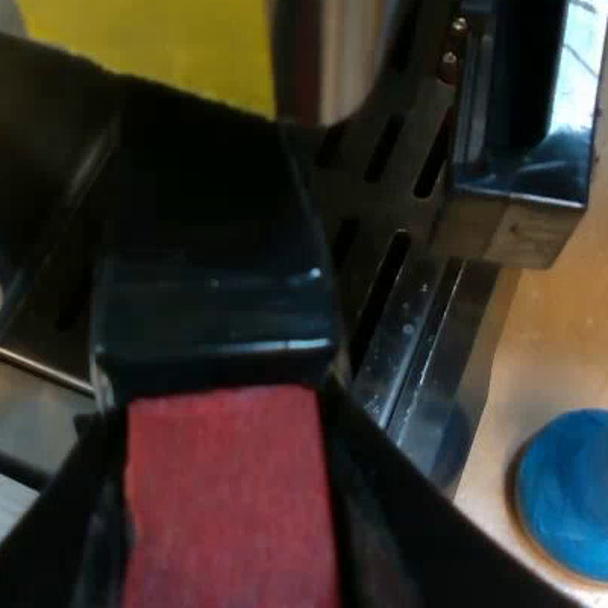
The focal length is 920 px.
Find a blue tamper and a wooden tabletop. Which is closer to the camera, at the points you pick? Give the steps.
Blue tamper: pixel (590, 495), depth ≈ 25.2 cm
Wooden tabletop: pixel (590, 305), depth ≈ 30.8 cm
Comparison: 25.2 < 30.8
Answer: blue tamper
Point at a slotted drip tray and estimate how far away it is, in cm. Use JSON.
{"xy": [385, 191], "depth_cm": 27.1}
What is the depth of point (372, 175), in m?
0.28
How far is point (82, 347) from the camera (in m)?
0.25
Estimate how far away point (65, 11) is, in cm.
8.4
